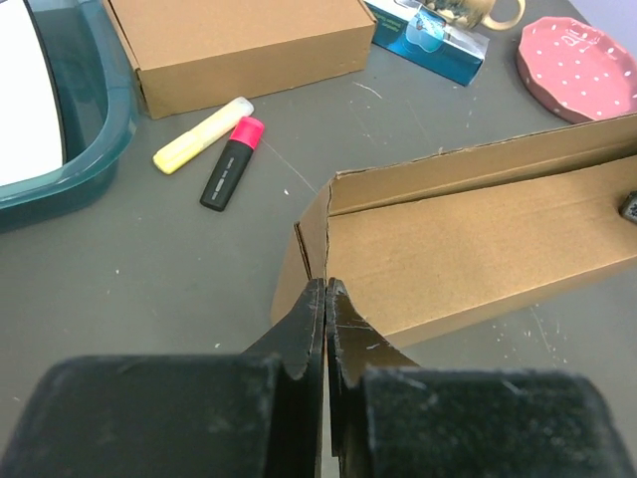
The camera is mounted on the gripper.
- Based on the photo, which is farther from the gripper's fingertips: the yellow highlighter at (193, 141) or the blue carton at (410, 30)?
- the blue carton
- is the box at (200, 54) left or right of the blue carton at (410, 30) in this picture?
- left
- Starting from the box at (200, 54), which way in the image do you go to reach the yellow highlighter at (193, 141): up or down?
- down
